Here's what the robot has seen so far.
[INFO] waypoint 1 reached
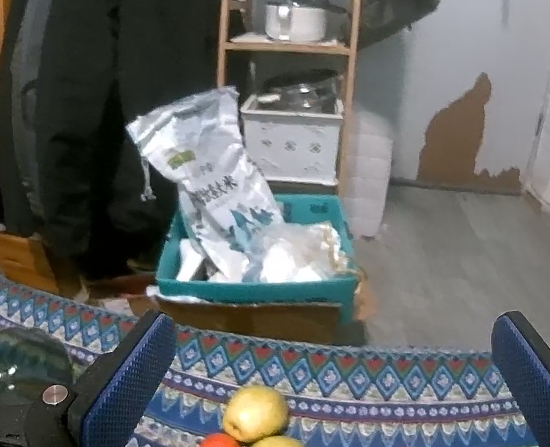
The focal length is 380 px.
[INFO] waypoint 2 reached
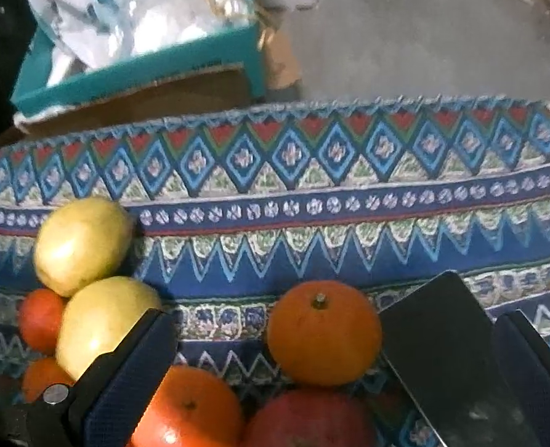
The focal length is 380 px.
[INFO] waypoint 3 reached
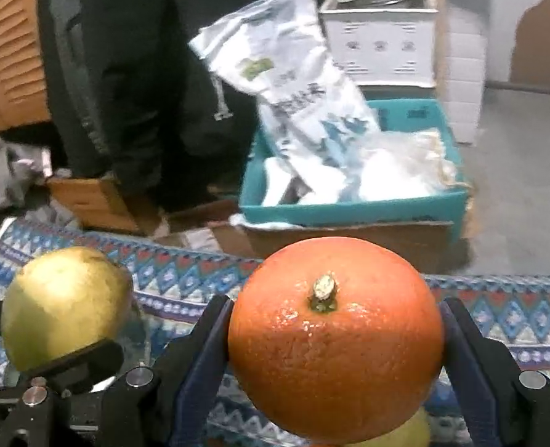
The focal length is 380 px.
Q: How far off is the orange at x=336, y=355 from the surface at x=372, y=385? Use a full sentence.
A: The distance separating the surface at x=372, y=385 and the orange at x=336, y=355 is roughly 0.012 meters.
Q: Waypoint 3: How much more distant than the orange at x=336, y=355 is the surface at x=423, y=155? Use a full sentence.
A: The range offset of the surface at x=423, y=155 beyond the orange at x=336, y=355 is 0.454 meters.
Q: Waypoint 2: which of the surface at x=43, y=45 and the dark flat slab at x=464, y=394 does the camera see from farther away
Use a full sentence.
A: Measured from the camera, the farther of the surface at x=43, y=45 and the dark flat slab at x=464, y=394 is the surface at x=43, y=45.
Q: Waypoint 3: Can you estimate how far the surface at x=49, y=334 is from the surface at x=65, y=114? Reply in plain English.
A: Straight-line distance, the surface at x=65, y=114 to the surface at x=49, y=334: 0.716 meters.
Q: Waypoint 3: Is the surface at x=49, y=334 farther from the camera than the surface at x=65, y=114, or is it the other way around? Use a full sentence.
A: Measured from the camera, the farther of the surface at x=49, y=334 and the surface at x=65, y=114 is the surface at x=65, y=114.
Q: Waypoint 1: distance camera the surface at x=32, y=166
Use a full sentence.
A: The surface at x=32, y=166 appears at a camera distance of 0.672 meters.
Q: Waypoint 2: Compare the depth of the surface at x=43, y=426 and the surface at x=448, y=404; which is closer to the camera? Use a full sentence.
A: Between the surface at x=43, y=426 and the surface at x=448, y=404, the one that comes first in depth is the surface at x=43, y=426.
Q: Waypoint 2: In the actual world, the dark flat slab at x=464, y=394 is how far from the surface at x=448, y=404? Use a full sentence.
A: A straight line from the dark flat slab at x=464, y=394 to the surface at x=448, y=404 would be 0.012 meters long.
